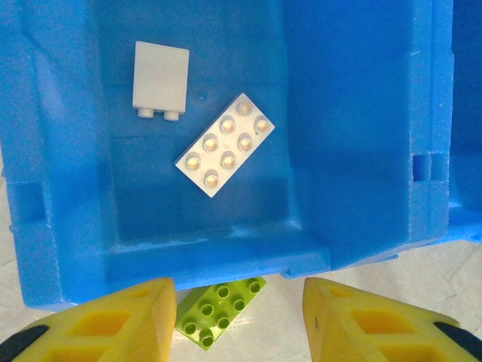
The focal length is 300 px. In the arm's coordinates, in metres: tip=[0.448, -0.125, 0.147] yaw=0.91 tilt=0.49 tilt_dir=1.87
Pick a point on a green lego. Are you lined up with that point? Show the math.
Green lego: at (220, 311)
Spot straight below the gripper: (187, 223)
Error right in the image ≈ 0.019 m
Error up in the image ≈ -0.059 m
Image right, in the arm's axes = (cos(yaw), sin(yaw)) = (cos(0.91), sin(0.91)) = (0.614, 0.790)
Image up, in the arm's axes = (-sin(yaw), cos(yaw)) = (-0.790, 0.614)
Move = error right × image right + error up × image up = 0.019 × (0.614, 0.790) + (-0.059) × (-0.790, 0.614) = (0.058, -0.021) m
New position = tip + move = (0.448, -0.125) + (0.058, -0.021) = (0.506, -0.146) m
Length of the move = √(0.058² + (-0.021)²) = 0.062 m
Lined up (within 0.02 m)? 0.062 ≥ 0.02, so no
